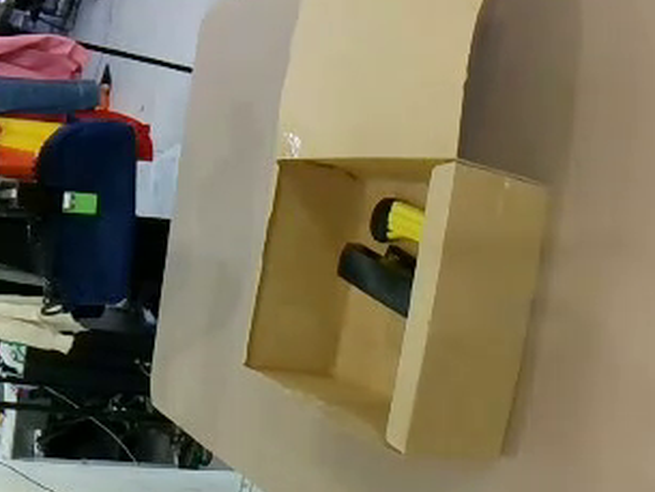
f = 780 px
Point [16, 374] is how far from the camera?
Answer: around 259.2 centimeters
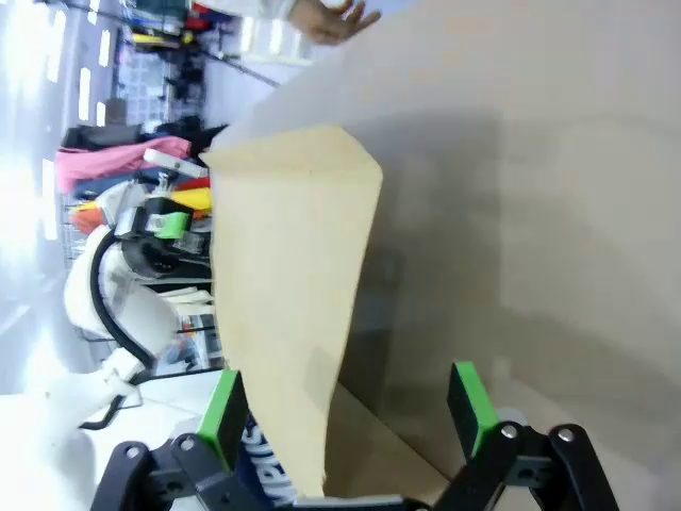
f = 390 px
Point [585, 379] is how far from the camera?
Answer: around 12.5 centimeters
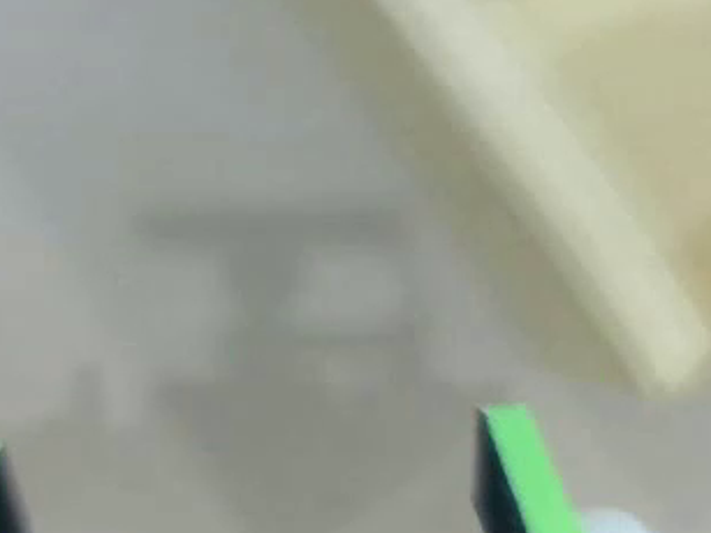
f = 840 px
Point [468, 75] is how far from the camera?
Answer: around 17.3 centimeters
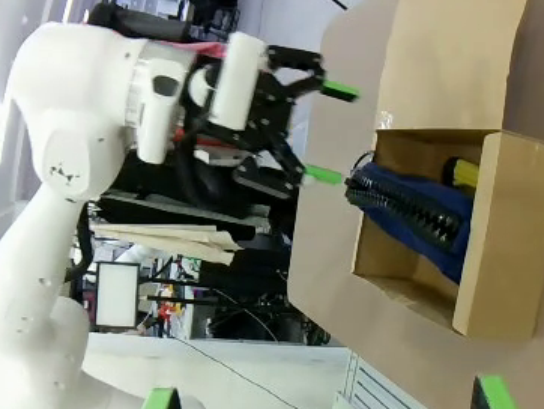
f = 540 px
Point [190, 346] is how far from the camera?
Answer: around 203.7 centimeters
